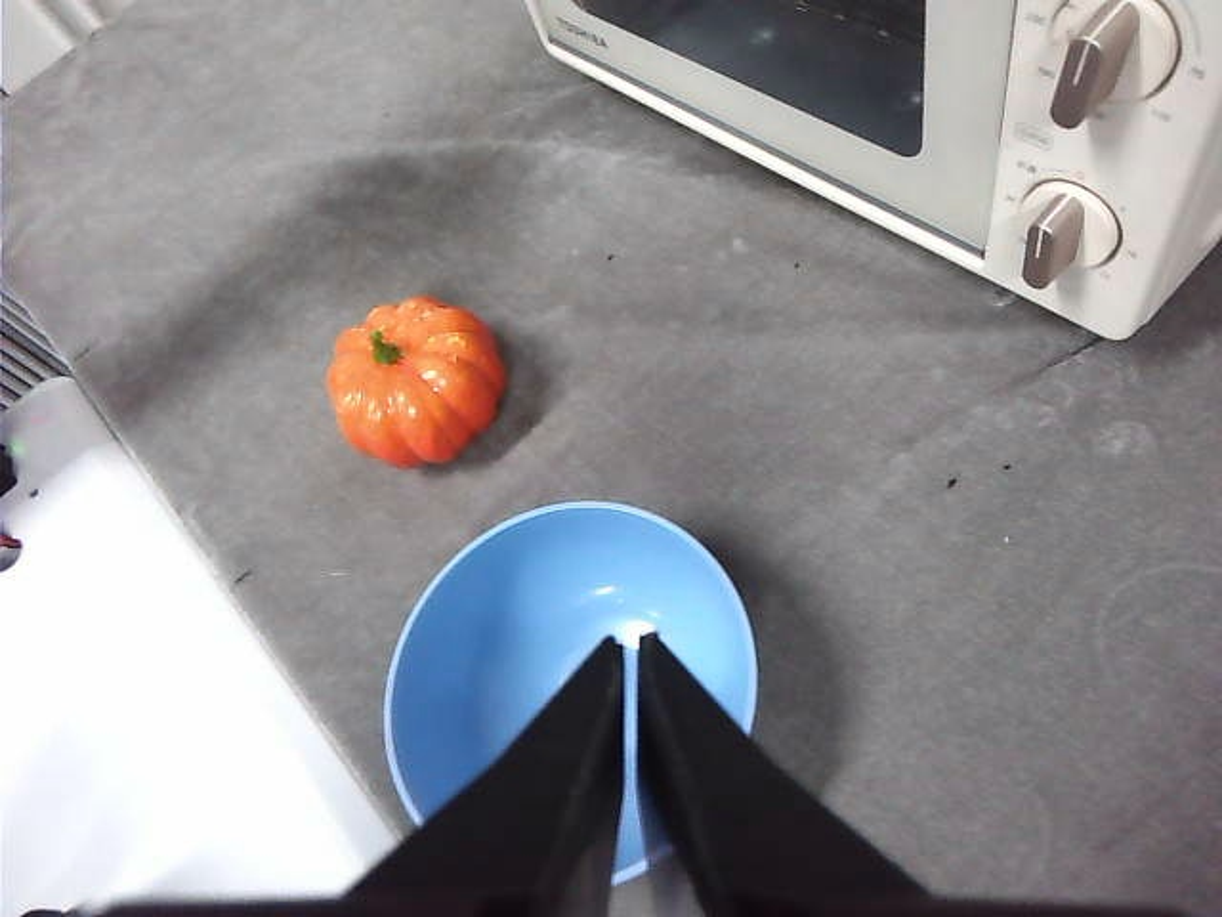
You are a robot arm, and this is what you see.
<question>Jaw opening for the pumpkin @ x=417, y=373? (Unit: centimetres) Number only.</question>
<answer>7.9</answer>
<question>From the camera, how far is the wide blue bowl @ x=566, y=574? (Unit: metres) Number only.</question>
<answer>0.359</answer>
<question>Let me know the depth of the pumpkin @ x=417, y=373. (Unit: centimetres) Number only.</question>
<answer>39.0</answer>
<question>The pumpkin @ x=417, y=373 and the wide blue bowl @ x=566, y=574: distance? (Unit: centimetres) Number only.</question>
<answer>11.6</answer>
